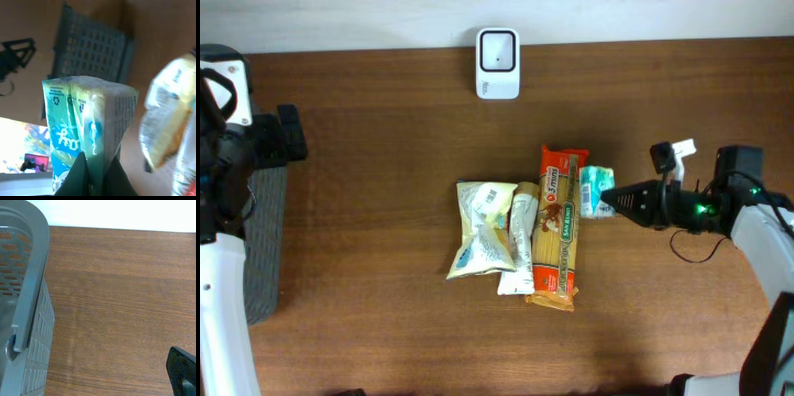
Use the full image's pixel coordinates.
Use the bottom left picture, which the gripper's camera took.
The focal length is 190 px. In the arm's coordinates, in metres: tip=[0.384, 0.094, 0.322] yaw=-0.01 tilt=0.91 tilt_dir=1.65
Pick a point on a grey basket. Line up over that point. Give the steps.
Grey basket: pixel (32, 274)
Where the gripper would land: (92, 376)
Offset right in the image ≈ -0.052 m
Offset up in the image ≈ 0.092 m
Image right, in the arm's axes = (cos(yaw), sin(yaw)) = (cos(-0.01), sin(-0.01)) = (1.000, -0.010)
Image up, in the arm's axes = (-sin(yaw), cos(yaw)) = (0.010, 1.000)
Move = offset right × image right + offset up × image up = -0.052 × (1.000, -0.010) + 0.092 × (0.010, 1.000) = (-0.051, 0.093) m
New position = tip + move = (0.384, 0.094) + (-0.051, 0.093) = (0.333, 0.187) m
Length of the move = √((-0.051)² + 0.093²) = 0.106 m
Already lined up (within 0.02 m)? 0.106 ≥ 0.02, so no
